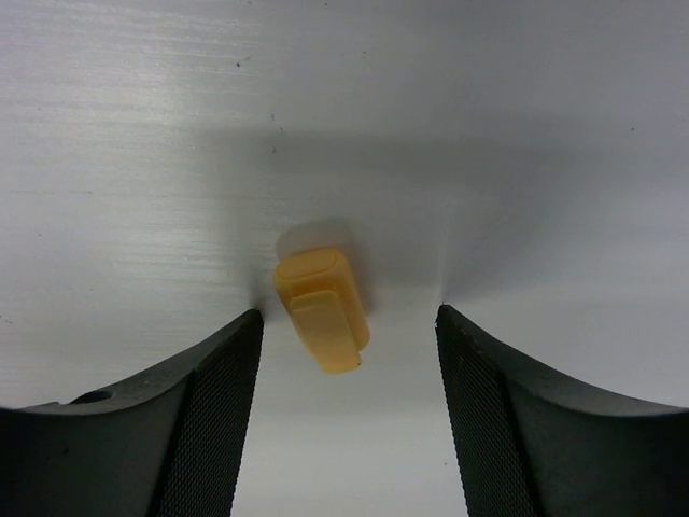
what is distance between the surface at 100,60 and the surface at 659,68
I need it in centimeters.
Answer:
13.4
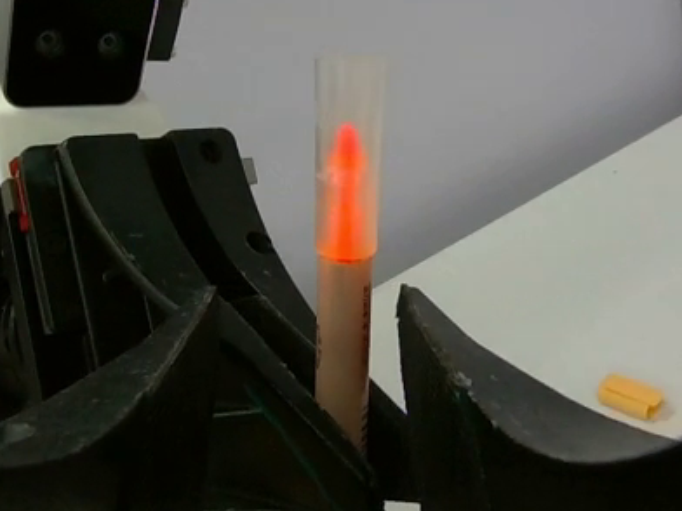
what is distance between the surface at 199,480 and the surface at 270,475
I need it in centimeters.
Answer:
2.5
